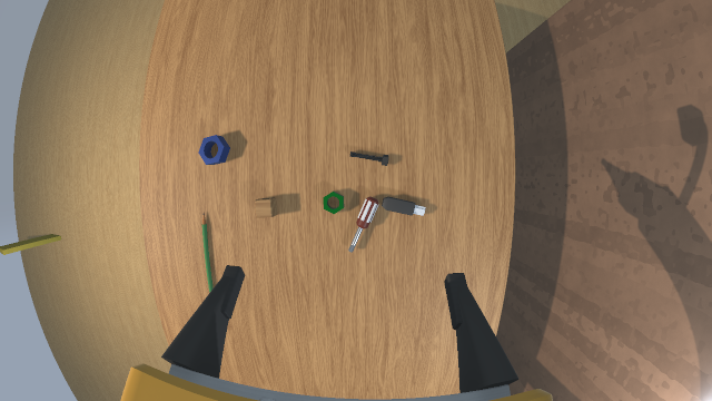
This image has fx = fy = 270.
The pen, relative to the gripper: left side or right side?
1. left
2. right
1. left
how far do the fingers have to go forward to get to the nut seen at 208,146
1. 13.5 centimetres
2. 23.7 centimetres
2. 23.7 centimetres
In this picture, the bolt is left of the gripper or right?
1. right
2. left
1. right
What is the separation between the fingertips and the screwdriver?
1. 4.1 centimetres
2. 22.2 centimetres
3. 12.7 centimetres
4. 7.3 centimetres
2. 22.2 centimetres
